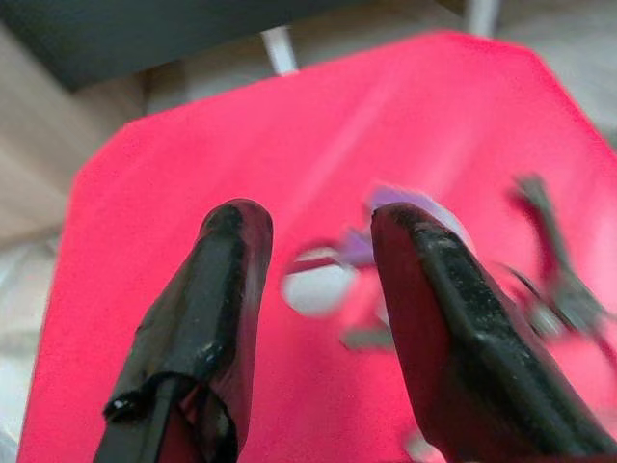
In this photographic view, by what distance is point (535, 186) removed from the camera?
0.159 meters

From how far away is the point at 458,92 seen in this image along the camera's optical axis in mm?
198

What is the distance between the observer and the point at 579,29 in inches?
31.31

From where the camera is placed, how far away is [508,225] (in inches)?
6.04

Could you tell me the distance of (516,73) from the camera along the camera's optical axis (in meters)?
0.195

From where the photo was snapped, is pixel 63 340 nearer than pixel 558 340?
No

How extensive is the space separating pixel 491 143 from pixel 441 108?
3.2 centimetres

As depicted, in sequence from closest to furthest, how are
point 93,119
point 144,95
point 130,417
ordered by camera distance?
point 130,417 → point 93,119 → point 144,95

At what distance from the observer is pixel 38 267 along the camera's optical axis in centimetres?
81.6

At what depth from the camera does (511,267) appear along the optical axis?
0.144 meters

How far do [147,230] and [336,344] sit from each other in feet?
0.408

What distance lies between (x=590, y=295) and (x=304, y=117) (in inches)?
6.00

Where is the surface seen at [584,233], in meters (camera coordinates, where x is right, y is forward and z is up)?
(0.107, 0.143, -0.004)

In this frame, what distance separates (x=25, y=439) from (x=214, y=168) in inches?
5.71

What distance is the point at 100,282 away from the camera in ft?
0.631

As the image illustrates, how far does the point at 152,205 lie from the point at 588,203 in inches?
7.98

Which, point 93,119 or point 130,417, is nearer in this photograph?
point 130,417

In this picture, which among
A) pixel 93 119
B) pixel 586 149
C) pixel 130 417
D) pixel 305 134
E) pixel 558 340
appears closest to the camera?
pixel 130 417

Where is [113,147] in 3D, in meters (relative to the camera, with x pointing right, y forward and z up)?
(-0.117, 0.240, 0.048)

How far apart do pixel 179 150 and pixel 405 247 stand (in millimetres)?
181

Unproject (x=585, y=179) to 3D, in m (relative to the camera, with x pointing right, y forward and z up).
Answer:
(0.116, 0.156, 0.018)

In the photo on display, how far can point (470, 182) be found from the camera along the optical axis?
0.169 m

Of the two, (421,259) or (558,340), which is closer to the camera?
(421,259)
